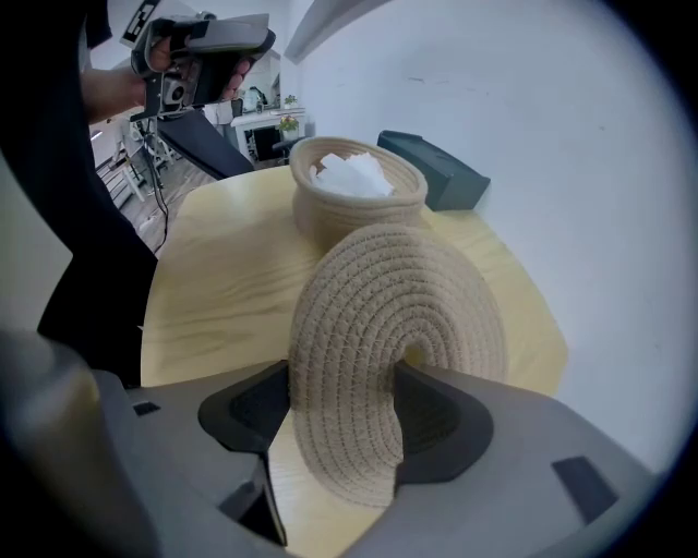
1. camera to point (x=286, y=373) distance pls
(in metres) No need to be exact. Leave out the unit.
0.08
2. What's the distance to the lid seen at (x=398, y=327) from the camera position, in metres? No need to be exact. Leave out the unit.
0.09
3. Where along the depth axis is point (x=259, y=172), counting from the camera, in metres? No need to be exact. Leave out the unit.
0.30
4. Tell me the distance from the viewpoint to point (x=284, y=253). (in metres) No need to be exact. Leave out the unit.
0.19
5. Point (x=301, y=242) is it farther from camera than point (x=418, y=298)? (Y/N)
Y.
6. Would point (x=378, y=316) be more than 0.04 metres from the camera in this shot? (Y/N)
Y.
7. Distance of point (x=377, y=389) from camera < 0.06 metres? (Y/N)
N.
